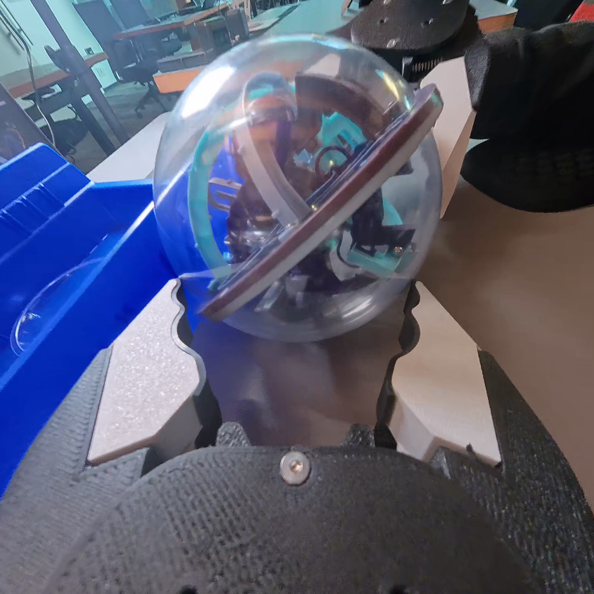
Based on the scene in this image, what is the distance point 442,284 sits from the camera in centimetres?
20.4

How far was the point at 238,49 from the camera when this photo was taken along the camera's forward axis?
0.322 ft

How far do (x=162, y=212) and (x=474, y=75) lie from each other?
191mm

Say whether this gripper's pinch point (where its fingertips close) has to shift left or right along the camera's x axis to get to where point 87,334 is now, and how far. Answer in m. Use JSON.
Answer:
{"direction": "left", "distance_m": 0.094}

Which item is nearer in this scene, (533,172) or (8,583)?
(8,583)

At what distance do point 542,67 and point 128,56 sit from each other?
14.620 feet

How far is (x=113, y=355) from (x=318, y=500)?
0.244 ft

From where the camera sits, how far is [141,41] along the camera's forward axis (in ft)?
9.157

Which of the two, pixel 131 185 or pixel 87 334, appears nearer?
pixel 87 334

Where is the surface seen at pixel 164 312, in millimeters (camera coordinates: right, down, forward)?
(-53, 6, 99)

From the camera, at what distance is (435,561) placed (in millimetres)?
39

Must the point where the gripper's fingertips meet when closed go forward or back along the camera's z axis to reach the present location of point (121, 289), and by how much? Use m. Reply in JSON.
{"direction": "back", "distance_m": 0.025}

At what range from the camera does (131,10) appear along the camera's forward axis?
10.908ft

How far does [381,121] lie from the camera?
0.308 feet

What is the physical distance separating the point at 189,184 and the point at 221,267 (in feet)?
0.114

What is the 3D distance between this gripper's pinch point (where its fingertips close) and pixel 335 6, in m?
1.316

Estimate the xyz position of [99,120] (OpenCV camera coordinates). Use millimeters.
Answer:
(-2722, -2436, 3440)

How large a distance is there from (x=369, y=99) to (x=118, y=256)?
0.133m

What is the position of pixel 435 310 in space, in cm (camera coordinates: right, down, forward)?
(5.7, 0.6, 10.2)

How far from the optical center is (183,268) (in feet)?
0.365

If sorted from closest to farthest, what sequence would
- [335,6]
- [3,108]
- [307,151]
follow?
[307,151], [3,108], [335,6]

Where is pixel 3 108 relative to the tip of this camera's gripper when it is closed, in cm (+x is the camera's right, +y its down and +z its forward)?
(-31.4, -18.7, 11.4)

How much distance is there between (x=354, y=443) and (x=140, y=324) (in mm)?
83

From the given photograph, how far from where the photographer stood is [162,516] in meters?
0.044

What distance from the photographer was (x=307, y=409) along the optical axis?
0.163m

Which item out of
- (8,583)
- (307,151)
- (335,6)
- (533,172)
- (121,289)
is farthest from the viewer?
(335,6)

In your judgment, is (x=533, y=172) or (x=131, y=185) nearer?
(x=533, y=172)
